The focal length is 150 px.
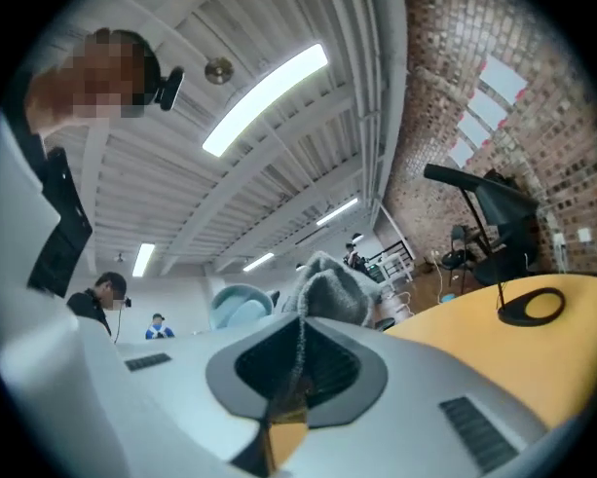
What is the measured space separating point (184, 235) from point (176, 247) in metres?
0.43

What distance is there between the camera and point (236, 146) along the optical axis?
5.379ft

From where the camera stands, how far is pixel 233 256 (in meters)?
3.94

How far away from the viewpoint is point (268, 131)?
5.408ft

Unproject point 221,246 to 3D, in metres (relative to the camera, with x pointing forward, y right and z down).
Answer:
(3.834, -2.140, 0.215)

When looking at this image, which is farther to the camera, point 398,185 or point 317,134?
point 398,185

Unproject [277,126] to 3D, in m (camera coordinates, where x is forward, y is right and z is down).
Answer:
(1.607, -0.280, -1.447)

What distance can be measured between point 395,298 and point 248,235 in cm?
372.9

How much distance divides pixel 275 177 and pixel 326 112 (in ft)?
4.51

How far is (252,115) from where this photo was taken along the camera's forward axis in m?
0.91

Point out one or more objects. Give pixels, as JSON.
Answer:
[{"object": "grey cloth", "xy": [331, 289]}]

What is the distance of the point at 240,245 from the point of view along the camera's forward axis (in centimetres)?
383.2

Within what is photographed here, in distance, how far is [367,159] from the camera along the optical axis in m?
2.35

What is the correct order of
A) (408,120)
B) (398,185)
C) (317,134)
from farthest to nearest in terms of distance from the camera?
(398,185)
(317,134)
(408,120)

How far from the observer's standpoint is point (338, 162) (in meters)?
2.75

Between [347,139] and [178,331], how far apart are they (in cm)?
550.1

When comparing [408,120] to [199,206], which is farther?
[199,206]

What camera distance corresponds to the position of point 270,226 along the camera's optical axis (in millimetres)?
3464
